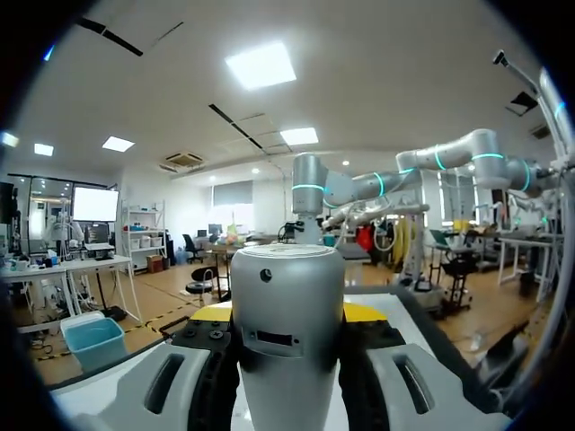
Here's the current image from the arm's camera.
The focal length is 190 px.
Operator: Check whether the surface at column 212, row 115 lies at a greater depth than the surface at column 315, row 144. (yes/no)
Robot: No
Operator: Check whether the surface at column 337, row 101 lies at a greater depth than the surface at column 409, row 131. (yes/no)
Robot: No
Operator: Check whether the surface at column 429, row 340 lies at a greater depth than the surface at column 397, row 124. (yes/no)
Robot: No
